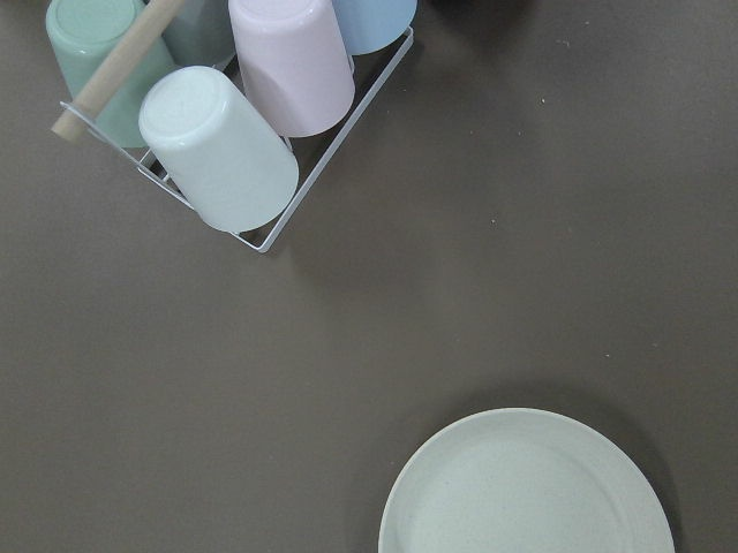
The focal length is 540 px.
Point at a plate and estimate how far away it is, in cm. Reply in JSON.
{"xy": [509, 480], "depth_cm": 39.5}
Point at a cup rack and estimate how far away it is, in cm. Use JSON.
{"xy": [260, 239], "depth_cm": 44.6}
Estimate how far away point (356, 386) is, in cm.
42.0
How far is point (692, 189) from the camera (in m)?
0.423
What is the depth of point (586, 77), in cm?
44.6
